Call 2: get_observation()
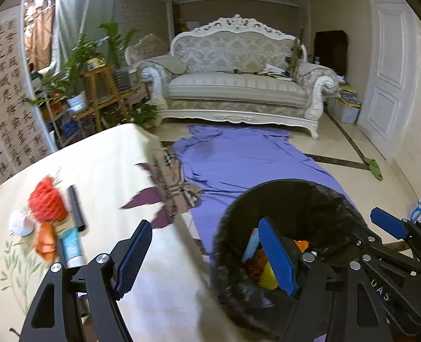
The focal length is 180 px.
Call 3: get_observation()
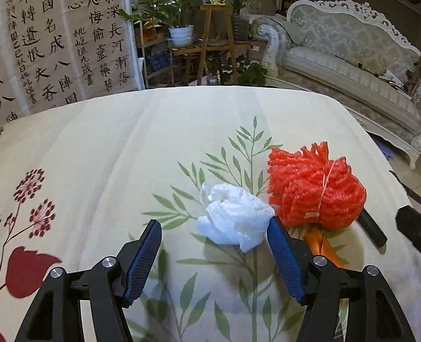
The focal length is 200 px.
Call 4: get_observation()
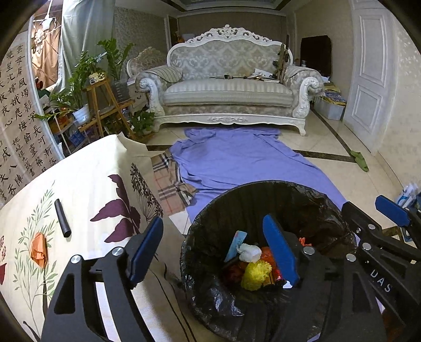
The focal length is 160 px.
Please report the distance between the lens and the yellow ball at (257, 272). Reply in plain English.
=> Maybe 25.1 centimeters.
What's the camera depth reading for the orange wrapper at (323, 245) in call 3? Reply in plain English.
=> Roughly 10.8 centimeters from the viewpoint.
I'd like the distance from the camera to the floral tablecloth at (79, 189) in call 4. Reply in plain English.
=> Close to 19.5 centimeters.
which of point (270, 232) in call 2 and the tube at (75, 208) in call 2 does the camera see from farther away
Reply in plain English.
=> The more distant is the tube at (75, 208) in call 2.
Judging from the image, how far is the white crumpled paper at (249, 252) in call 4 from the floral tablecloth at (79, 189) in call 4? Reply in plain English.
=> Around 32.2 centimeters.
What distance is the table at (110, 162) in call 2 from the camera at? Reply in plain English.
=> Somewhere near 25.5 centimeters.
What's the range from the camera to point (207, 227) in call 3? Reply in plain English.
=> 11.6 centimeters or so.
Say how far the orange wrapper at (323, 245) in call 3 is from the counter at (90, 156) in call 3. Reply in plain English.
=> It's about 23.1 centimeters.
